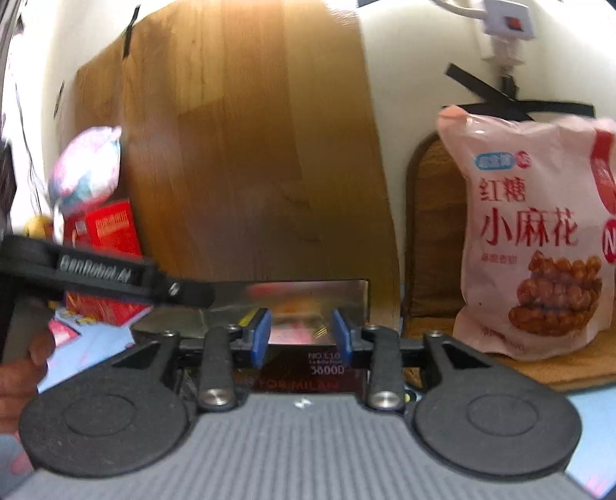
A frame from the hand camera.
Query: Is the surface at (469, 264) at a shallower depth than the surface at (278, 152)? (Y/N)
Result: Y
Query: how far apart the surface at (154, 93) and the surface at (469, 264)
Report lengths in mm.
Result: ~442 millimeters
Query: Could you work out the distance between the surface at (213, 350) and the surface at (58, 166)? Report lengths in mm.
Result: ~424 millimeters
